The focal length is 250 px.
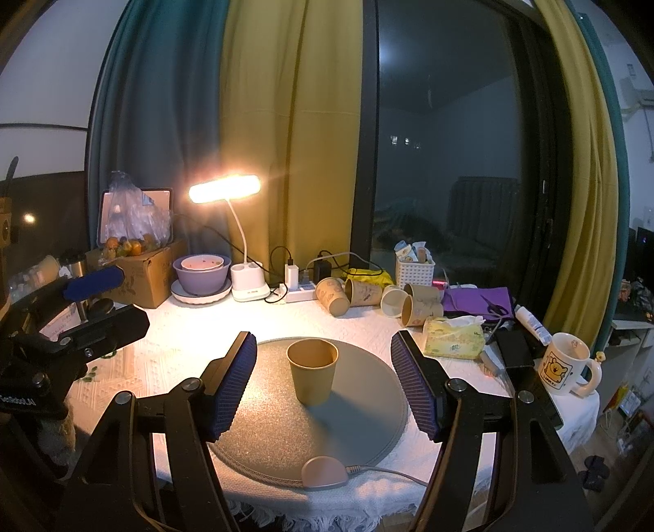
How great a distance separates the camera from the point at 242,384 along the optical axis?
0.308 ft

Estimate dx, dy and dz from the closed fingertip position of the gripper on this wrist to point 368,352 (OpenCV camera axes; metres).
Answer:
(0.081, 0.122, 0.316)

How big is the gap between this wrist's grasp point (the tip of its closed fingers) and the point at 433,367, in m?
0.061

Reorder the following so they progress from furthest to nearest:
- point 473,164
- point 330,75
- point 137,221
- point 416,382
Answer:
point 473,164 → point 137,221 → point 330,75 → point 416,382

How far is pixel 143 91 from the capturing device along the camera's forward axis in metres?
0.462

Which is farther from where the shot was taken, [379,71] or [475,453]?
[379,71]

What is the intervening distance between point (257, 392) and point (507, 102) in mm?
1343

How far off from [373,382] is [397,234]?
1.721 feet

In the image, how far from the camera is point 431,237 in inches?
31.79

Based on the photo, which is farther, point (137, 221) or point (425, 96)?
point (425, 96)

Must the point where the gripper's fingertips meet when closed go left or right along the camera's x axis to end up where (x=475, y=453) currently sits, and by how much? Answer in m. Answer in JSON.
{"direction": "right", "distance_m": 0.038}

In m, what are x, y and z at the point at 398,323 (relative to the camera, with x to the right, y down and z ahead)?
(0.171, 0.128, 0.554)

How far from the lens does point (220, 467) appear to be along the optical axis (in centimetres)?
20.2

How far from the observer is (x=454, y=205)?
2.603ft

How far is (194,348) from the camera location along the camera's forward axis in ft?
1.369

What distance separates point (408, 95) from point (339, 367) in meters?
0.798

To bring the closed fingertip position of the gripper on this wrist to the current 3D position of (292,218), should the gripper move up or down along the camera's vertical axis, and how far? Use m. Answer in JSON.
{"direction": "up", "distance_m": 0.168}

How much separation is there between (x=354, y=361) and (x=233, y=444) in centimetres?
25.3

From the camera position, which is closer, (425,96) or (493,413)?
(493,413)

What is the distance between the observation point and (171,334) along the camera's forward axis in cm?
44.1

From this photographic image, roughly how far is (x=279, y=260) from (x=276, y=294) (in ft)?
0.310

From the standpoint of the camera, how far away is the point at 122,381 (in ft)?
0.933

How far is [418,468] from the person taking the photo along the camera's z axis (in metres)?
0.211

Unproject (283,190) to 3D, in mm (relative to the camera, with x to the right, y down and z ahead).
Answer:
(-108, -206, 642)

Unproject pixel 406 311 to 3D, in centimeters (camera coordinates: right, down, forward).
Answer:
(18.7, 10.0, 54.5)

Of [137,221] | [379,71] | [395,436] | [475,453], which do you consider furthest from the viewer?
[379,71]

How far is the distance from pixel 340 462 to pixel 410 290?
450 millimetres
